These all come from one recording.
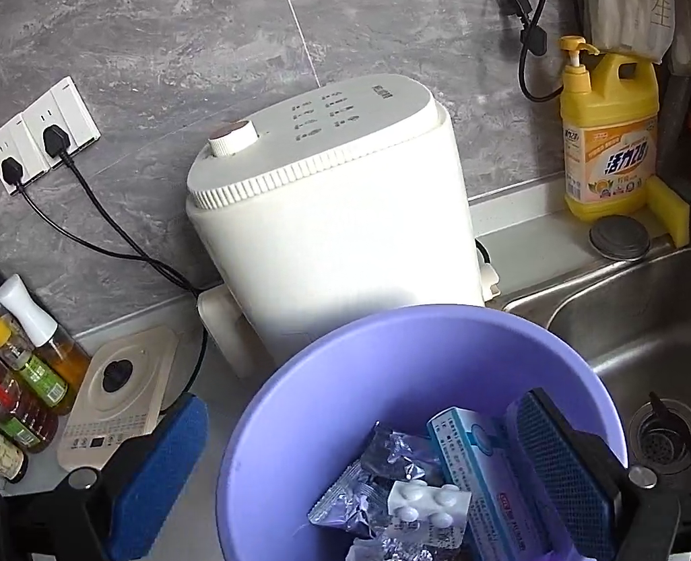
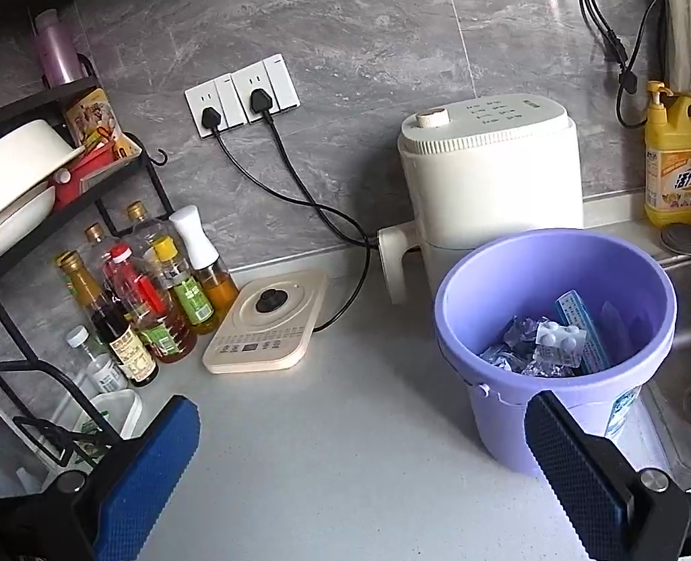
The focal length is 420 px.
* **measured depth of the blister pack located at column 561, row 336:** 11.7 inches
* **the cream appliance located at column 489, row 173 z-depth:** 15.0 inches
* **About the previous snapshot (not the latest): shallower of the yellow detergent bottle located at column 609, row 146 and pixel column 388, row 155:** Pixel column 388, row 155
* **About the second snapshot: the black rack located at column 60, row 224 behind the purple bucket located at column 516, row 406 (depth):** 7.6 inches
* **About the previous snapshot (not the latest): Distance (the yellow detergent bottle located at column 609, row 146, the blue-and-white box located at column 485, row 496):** 16.5 inches
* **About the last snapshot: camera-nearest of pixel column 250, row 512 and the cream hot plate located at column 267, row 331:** Pixel column 250, row 512
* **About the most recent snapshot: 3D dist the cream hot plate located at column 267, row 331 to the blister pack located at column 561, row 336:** 16.9 inches
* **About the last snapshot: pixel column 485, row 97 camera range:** 20.0 inches
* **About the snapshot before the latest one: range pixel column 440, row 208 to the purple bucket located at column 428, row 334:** 3.4 inches
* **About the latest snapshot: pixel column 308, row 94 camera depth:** 23.0 inches
